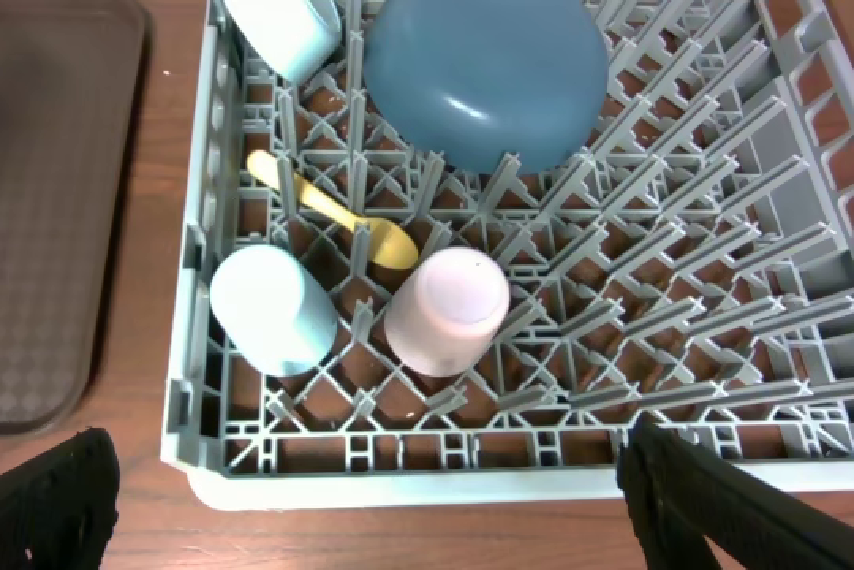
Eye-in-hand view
Q1. hand lined up w/ the cup at (274, 309) to within 1.6 inches?
A1. Nope

Q2. Give the along-axis distance from the fingertip plane to the cup at (274, 309). I need it in inches. A rough figure will do. Say it as you would aloud.
A2. Seven inches

